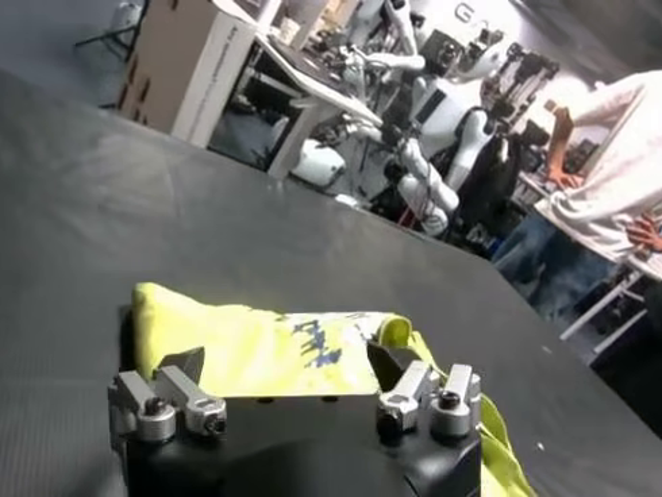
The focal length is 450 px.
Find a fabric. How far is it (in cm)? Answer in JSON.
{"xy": [538, 255], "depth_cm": 171.4}
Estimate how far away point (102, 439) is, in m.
0.230
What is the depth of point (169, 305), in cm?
29.3
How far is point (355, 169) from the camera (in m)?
3.898
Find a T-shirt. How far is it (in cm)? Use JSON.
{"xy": [643, 178], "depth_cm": 154.3}
